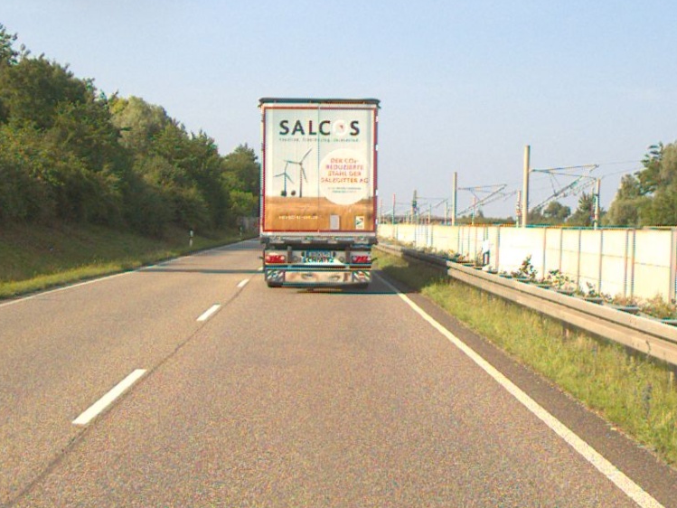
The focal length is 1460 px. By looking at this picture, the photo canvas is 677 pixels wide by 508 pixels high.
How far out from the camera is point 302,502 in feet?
26.4

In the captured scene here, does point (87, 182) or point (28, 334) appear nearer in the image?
point (28, 334)

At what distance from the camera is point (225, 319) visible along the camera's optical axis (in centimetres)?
2268

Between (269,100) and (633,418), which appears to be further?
(269,100)

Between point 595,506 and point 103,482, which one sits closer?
point 595,506

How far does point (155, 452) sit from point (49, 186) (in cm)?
5291

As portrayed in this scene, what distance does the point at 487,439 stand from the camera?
1039 cm

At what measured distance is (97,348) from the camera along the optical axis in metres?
17.3

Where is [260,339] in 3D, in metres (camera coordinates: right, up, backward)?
(-1.01, -1.05, -19.03)

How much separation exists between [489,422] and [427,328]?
989cm

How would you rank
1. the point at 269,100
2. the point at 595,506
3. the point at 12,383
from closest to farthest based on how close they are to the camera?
1. the point at 595,506
2. the point at 12,383
3. the point at 269,100

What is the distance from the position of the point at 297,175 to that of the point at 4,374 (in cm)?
1705

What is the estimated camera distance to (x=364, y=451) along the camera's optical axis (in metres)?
9.80

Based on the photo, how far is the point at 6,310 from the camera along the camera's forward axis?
2367cm

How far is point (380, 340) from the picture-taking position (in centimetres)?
1894

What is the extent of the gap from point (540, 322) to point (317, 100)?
503 inches

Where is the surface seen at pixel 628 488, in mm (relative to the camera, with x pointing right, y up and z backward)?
(1688, -1301, -8498)

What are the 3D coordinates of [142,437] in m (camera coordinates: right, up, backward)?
(-1.38, -1.23, -10.33)

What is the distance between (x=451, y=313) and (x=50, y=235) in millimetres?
34469

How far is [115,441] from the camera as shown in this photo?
10.2m

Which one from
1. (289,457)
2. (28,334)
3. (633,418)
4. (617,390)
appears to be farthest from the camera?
(28,334)

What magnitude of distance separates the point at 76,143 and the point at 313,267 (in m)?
40.5

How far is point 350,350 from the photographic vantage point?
1738cm
